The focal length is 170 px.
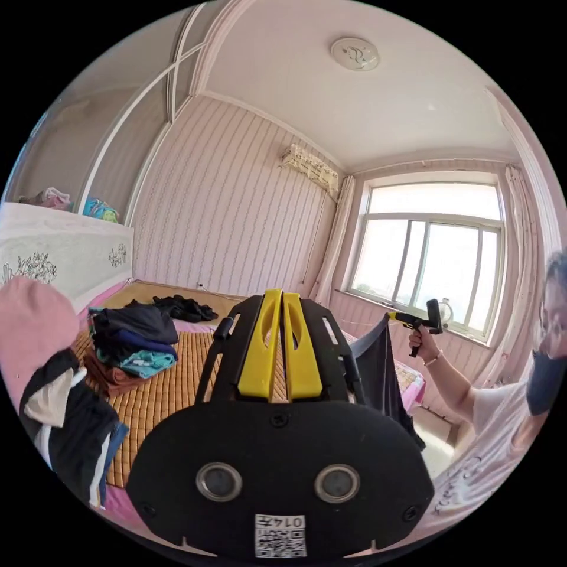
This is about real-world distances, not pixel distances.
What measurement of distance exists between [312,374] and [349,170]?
3.380m

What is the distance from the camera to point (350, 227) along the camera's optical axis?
7.856ft

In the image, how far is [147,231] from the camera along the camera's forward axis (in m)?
1.365

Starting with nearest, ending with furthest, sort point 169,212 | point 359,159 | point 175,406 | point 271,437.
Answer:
point 271,437 < point 175,406 < point 169,212 < point 359,159

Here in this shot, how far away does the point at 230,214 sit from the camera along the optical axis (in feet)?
5.861

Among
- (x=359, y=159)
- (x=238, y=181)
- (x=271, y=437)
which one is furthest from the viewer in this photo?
(x=359, y=159)

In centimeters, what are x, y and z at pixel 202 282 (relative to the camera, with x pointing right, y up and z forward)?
(-100.0, 7.4, 182.7)

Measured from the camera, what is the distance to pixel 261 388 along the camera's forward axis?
0.196 feet

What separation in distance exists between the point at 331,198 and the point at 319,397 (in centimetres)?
290.9

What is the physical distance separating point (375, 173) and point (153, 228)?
3167 millimetres

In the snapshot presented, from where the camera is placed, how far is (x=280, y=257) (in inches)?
89.36

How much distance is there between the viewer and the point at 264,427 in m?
0.042

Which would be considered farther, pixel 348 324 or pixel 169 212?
pixel 348 324

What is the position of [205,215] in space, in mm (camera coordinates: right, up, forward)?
(-911, 815, 1647)

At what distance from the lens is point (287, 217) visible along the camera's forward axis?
2160 mm

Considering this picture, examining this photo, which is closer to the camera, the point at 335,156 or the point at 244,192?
the point at 244,192

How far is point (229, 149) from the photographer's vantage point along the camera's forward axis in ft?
4.978

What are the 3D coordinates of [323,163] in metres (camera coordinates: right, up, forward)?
(0.558, 1.865, 2.043)

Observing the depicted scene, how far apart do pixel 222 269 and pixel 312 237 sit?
4.546ft

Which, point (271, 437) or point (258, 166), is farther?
point (258, 166)

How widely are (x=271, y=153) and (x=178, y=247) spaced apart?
168.0 cm

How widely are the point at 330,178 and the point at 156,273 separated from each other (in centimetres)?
269.8

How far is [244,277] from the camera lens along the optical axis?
208.2 cm
